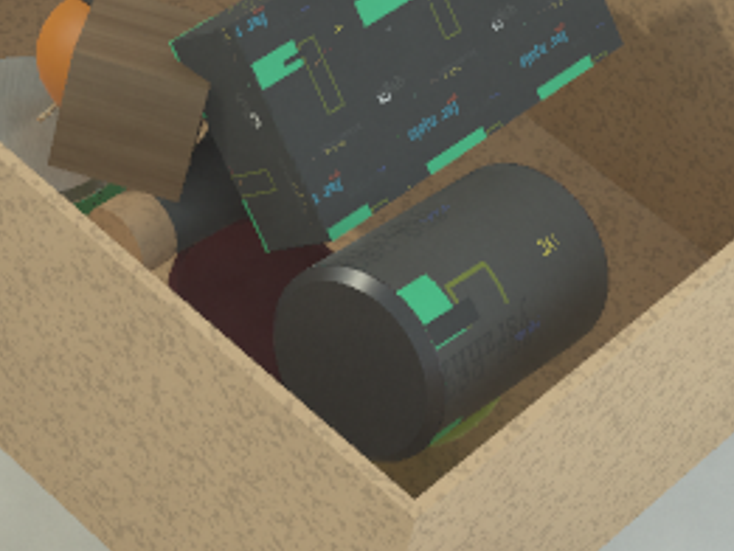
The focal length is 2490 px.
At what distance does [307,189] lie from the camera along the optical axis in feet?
2.840

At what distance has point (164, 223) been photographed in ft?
2.934

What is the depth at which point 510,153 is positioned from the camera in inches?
43.65

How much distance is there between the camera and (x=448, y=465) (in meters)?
0.999

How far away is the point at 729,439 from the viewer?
1029 mm

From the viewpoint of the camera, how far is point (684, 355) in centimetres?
89.7

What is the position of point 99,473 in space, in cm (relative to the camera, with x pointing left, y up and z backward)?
(10.0, -7.4, -92.5)

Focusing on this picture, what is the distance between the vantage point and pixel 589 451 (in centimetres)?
88.2

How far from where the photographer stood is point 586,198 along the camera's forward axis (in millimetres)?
1098

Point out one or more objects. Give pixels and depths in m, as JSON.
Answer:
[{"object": "box", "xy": [397, 49], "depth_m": 0.898}, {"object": "can", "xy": [442, 310], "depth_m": 0.840}]
